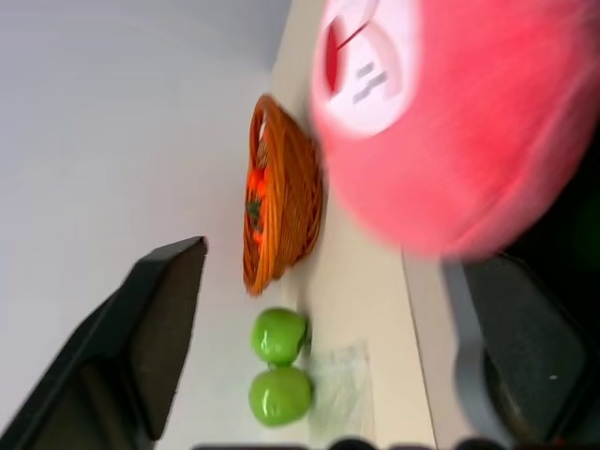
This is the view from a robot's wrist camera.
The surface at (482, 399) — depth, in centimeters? About 9.5cm.
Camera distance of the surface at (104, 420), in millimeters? About 60mm.
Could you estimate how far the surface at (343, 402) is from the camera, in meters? About 0.345m.
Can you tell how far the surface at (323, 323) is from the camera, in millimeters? About 420mm.
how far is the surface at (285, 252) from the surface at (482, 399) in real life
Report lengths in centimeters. About 33.2cm.
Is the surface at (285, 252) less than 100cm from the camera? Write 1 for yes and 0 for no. 1
